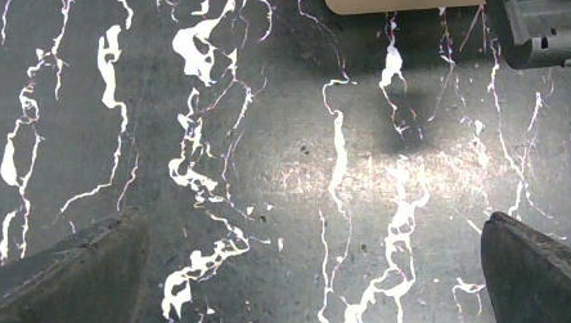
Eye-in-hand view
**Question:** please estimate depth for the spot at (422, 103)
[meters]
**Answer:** It's roughly 0.353 meters from the lens.

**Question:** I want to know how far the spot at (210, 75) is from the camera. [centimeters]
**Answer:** 35.2 centimeters or so.

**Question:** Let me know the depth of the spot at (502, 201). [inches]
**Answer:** 13.6 inches, roughly.

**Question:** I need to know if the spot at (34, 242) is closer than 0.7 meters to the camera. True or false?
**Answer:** true

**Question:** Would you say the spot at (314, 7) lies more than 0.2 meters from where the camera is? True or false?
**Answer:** true

